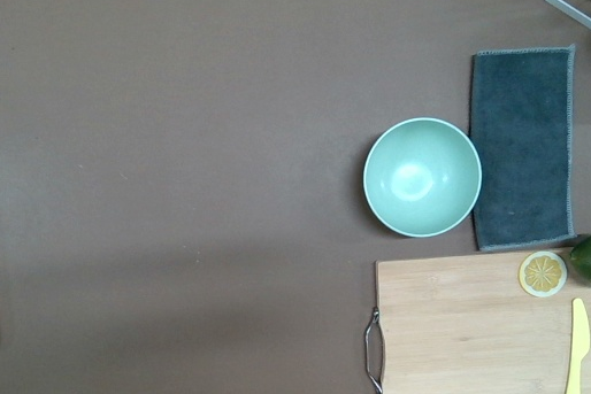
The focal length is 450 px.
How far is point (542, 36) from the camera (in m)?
0.531
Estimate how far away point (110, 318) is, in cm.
57.4
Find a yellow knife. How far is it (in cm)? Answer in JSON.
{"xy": [574, 362], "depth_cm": 56.3}
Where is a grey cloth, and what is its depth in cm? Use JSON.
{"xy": [522, 146], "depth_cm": 54.2}
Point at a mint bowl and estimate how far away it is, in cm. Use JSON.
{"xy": [421, 176], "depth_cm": 54.3}
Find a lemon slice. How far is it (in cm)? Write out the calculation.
Location: (543, 272)
Opposite edges: (519, 273), (566, 273)
Span in the image = 566 - 519 = 47 px
Physical span ≈ 5.9 cm
Depth = focal length * physical span / span in the image = 450 * 5.9 / 47 = 56.5 cm
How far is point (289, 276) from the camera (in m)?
0.566
